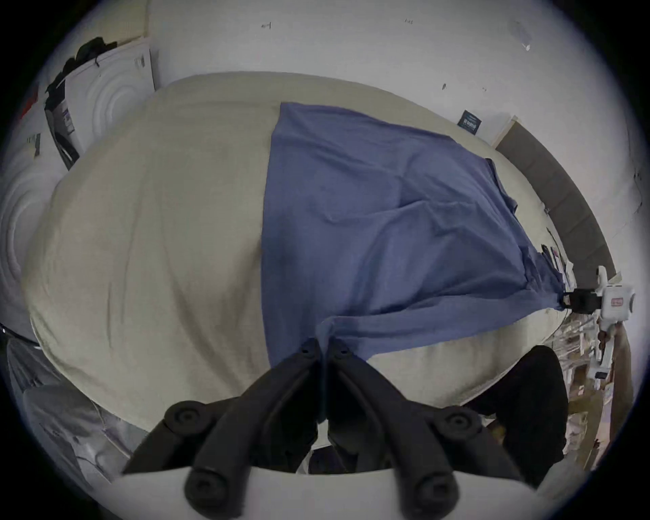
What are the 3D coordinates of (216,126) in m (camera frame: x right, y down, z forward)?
(-0.180, -0.223, 0.234)

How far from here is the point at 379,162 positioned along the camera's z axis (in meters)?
0.259

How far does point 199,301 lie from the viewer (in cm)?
12.8

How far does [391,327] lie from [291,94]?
1.762 feet

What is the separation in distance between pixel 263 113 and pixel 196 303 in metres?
0.339

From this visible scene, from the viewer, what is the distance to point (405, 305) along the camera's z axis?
170 millimetres

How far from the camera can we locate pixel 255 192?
185 mm

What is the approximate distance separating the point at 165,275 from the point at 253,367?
4.22 inches

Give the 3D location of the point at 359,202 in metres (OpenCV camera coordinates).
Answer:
(0.038, -0.066, 0.209)

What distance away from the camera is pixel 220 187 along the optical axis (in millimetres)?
179

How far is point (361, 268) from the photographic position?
0.173 meters

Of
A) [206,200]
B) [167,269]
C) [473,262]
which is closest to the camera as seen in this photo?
[167,269]

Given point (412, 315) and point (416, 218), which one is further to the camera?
point (416, 218)

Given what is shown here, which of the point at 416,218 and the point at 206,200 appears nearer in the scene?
the point at 206,200

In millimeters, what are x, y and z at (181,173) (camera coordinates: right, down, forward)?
(-179, -109, 179)

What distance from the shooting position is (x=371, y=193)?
222 millimetres

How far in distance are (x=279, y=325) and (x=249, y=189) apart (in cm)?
14.2

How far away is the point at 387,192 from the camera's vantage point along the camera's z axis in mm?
230

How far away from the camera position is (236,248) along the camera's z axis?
15.4 centimetres

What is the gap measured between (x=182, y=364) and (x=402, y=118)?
67.0 cm

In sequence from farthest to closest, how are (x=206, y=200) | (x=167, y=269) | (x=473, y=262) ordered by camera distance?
(x=473, y=262), (x=206, y=200), (x=167, y=269)

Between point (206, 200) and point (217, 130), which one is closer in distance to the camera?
point (206, 200)
